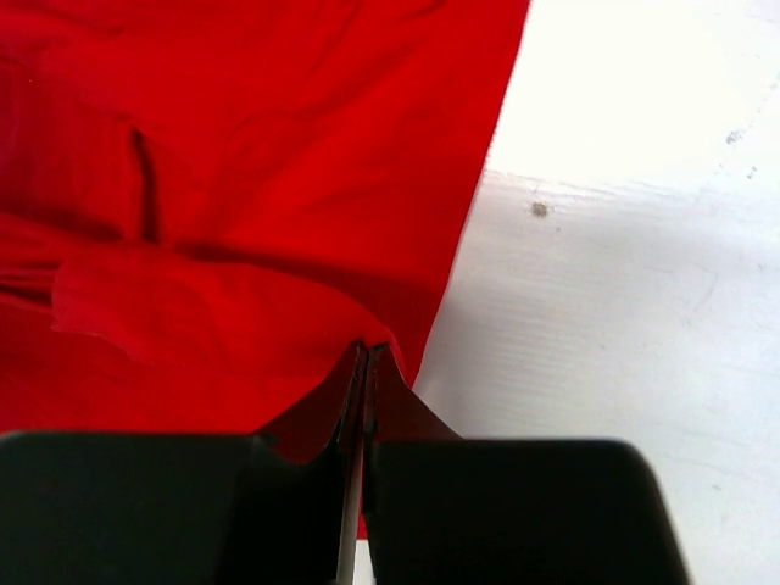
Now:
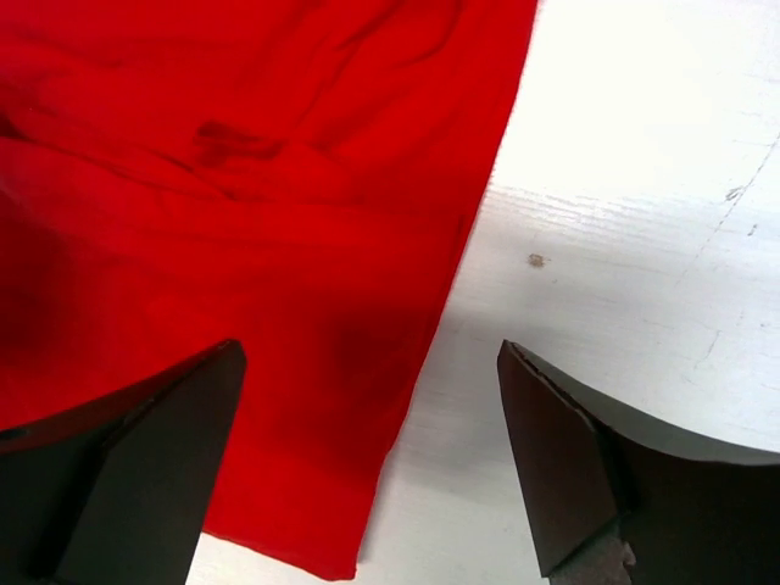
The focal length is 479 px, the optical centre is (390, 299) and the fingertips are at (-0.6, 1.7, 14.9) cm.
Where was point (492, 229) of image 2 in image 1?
[496, 183]
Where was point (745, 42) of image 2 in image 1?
out of view
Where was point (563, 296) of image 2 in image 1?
[567, 244]
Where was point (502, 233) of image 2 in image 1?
[506, 185]
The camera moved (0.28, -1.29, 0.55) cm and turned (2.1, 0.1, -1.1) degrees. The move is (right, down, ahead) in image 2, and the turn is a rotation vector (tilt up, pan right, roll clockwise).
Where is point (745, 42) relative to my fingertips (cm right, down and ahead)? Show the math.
In image 1: out of view, so can't triangulate
Estimated depth ≈ 16.3 cm
Right of the camera ≈ 12.2 cm
Down from the camera ≈ -8.9 cm
Offset = (right, down, depth) - fingertips = (12.2, -8.9, 16.3) - (-0.6, 1.7, 14.9) = (12.8, -10.6, 1.4) cm
Between the fingers? no
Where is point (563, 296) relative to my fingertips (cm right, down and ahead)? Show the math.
In image 1: (567, 244)
Lens distortion: small
With the camera's turn undone = (567, 244) rotated by (-2.1, -0.1, 1.1) degrees = (566, 265)
Disparity in y = 265 - 296 = -31 px
Pixels from centre = 265 - 299 = -34 px
Depth = (focal length · move down - pixels from centre · move ahead) / disparity = (479 · (-1.29) - (-34) · 0.55) / (-31) = (-617.91 - (-18.7)) / (-31) = -599.21 / (-31) = 19.3 cm
Right of the camera = (x - centre x) · depth / focal length = (563 - 390) · 19.3 / 479 = 7.0 cm
Down from the camera = (y - centre y) · depth / focal length = (296 - 299) · 19.3 / 479 = -0.1 cm
Offset = (right, down, depth) - fingertips = (7.0, -0.1, 19.3) - (-0.6, 1.7, 14.9) = (7.6, -1.8, 4.4) cm
Between the fingers? no
